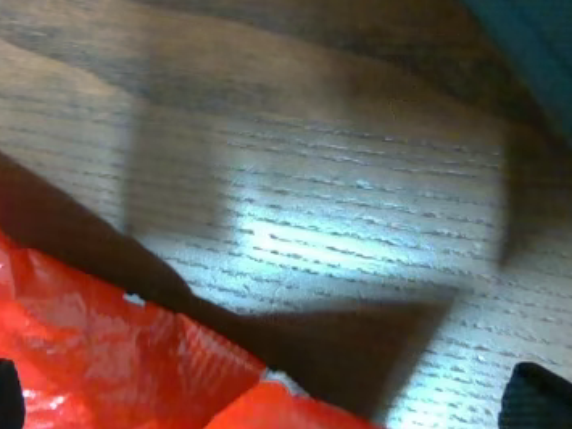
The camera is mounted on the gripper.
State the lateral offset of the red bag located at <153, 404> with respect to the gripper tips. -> left 21 millimetres
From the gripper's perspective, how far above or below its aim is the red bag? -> down 16 millimetres
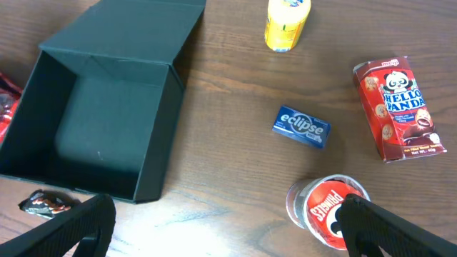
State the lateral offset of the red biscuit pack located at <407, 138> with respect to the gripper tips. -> right 234 millimetres
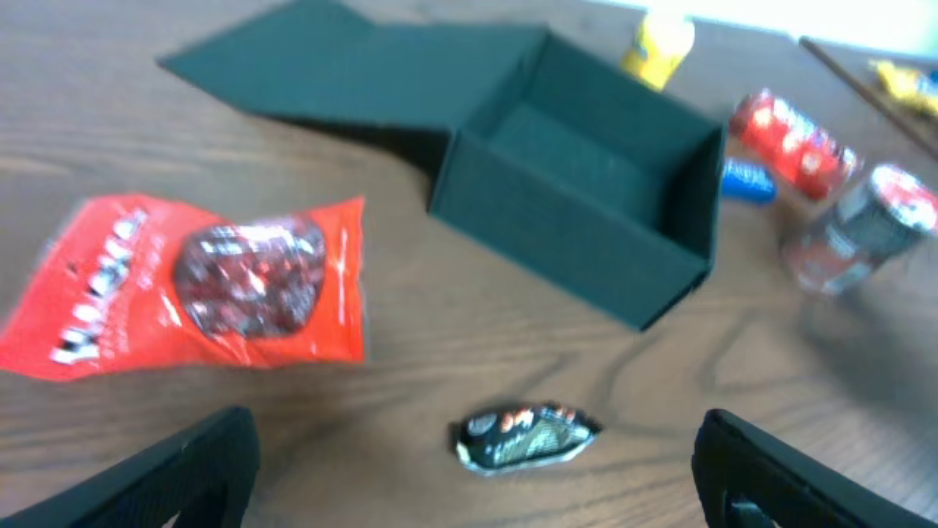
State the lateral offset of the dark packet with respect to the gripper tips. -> right 27 millimetres
